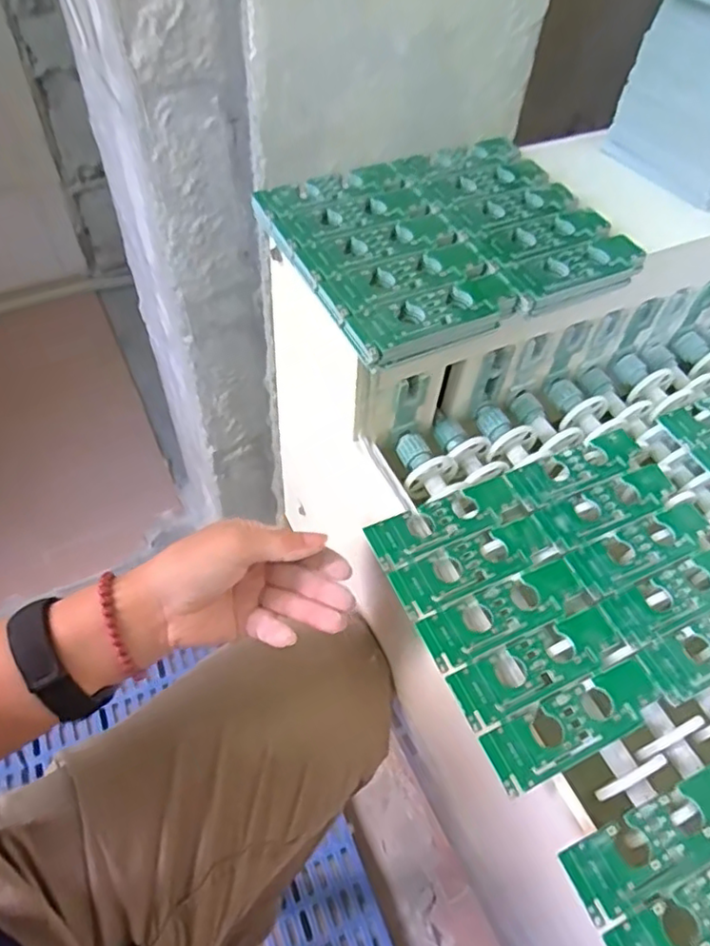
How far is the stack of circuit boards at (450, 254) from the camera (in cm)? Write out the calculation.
Endpoints: (256, 194), (644, 258)
Real span: about 26.0 cm
Span in the image = sqrt((644 - 256)^2 + (258 - 194)^2) = 393 px
Focal length: about 630 px
Distance from the camera = focal length * real span / span in the image = 630 * 26.0 / 393 = 41.7 cm
